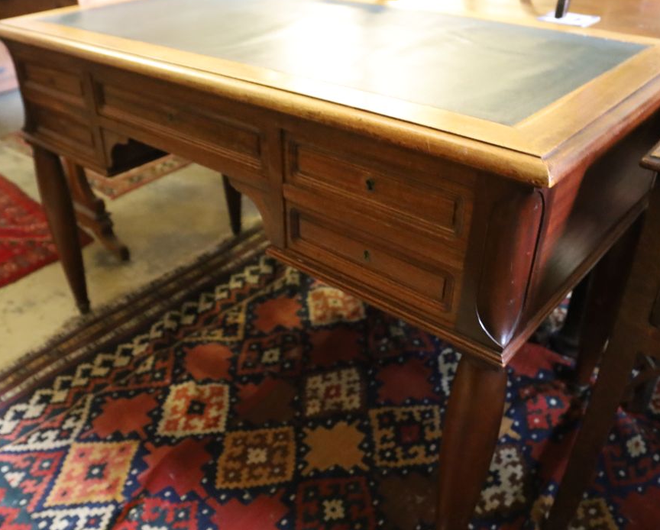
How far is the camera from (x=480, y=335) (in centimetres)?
85

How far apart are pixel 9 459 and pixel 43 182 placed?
2.21ft

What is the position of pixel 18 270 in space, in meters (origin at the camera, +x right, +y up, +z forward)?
(-1.03, -0.02, 2.09)

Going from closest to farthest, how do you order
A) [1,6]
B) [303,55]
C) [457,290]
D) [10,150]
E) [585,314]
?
[457,290], [303,55], [585,314], [1,6], [10,150]

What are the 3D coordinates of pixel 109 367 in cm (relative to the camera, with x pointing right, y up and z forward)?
(-59, -27, 167)

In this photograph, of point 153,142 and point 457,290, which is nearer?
point 457,290

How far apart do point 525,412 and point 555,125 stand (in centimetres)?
94

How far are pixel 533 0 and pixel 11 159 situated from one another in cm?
238

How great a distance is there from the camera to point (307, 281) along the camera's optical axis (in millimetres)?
2006

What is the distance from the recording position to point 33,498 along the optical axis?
1.32 m

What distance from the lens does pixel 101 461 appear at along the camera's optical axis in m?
1.40

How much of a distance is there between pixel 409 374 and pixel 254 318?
1.65ft

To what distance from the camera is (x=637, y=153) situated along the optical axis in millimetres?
1035

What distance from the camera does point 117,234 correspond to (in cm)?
228

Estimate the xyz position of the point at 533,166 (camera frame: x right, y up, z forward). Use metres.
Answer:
(0.22, 0.11, 0.67)

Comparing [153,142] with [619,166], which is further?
[153,142]

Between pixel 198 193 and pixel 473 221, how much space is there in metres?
1.93

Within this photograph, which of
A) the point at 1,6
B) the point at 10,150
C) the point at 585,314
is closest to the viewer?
the point at 585,314

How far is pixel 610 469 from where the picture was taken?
4.43ft

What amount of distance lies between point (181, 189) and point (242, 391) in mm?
1266

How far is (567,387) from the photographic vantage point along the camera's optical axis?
1.56 m

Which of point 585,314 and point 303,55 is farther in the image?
point 585,314

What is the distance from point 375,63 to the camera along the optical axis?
988mm
